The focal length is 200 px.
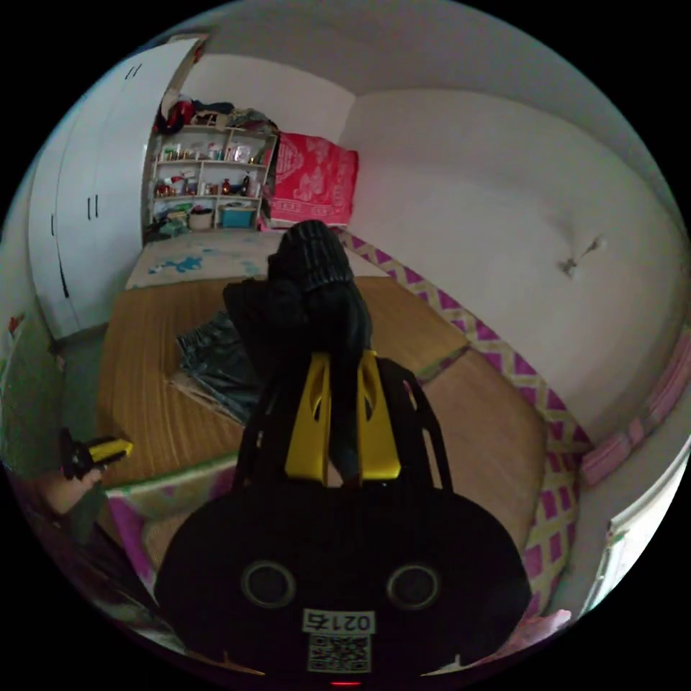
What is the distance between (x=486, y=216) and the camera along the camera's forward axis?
119.3 centimetres

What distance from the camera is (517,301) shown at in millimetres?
1235

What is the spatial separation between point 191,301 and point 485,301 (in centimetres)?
198.8

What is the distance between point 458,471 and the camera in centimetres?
64.6

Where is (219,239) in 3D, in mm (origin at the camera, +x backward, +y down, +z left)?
(-1475, -998, 1163)

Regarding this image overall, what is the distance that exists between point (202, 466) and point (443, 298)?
1911 mm

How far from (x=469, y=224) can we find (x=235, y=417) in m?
1.963

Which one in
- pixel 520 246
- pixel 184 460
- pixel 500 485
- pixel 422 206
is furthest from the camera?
pixel 422 206

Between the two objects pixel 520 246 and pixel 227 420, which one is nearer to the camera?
pixel 227 420

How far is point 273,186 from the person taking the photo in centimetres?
157.6

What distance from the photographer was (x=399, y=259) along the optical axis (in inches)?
73.71

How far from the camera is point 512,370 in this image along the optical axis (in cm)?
134.9

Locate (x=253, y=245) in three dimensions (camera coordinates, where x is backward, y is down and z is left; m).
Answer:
(-1.537, -0.904, 0.824)

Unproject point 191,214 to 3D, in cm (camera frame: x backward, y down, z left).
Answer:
(-144.1, -139.1, 160.8)

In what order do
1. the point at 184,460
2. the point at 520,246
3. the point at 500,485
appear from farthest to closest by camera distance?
the point at 520,246
the point at 500,485
the point at 184,460

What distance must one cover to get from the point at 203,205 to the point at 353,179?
1704mm

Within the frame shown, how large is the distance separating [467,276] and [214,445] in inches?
75.07

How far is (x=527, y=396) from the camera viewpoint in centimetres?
126.1

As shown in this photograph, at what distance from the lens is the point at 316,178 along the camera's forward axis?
1705 millimetres

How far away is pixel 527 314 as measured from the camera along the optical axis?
119.5 centimetres

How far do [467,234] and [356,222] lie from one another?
4.158 ft

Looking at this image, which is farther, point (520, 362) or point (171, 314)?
point (520, 362)

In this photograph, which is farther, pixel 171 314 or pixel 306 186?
pixel 306 186
